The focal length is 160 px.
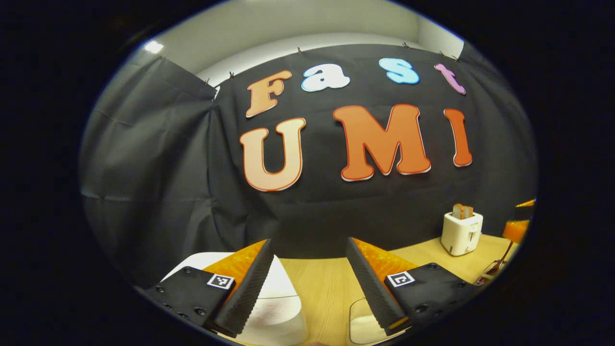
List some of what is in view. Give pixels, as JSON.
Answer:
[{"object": "cooker", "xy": [278, 310]}, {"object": "clear bowl", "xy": [368, 322]}]

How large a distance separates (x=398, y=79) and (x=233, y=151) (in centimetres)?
90.1

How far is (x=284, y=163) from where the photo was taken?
0.594m

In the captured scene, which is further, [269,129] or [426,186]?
[269,129]

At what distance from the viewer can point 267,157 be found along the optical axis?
62.1 cm

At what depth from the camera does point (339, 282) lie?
1.405 ft

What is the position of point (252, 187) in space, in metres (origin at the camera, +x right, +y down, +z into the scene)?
(-0.231, 0.057, 0.633)

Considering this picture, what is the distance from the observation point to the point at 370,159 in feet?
1.627

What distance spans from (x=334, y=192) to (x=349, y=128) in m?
0.269

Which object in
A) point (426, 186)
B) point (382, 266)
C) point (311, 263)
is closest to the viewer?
point (382, 266)

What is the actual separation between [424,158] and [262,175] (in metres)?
0.640

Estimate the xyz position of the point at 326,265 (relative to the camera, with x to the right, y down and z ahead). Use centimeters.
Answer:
(8.2, 42.0, 53.2)

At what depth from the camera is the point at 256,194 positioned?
634 millimetres

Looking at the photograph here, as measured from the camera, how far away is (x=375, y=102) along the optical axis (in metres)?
0.500

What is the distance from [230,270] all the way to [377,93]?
0.709 m

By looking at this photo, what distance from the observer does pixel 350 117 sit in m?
0.521

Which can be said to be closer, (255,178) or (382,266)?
(382,266)

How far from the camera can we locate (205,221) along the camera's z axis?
2.010 ft
